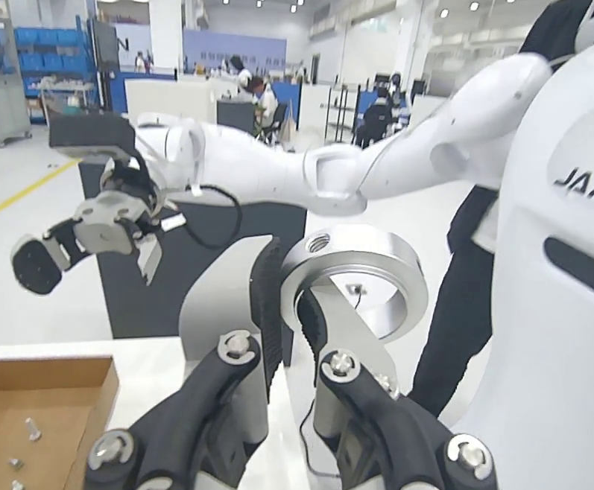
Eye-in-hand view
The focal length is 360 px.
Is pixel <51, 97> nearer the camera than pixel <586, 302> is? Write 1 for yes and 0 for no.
0
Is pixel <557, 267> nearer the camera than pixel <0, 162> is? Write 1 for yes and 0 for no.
1
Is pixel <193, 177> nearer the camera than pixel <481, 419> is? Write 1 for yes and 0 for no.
0
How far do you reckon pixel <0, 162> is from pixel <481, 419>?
550.9 cm.
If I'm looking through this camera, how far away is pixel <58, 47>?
531.2 cm.
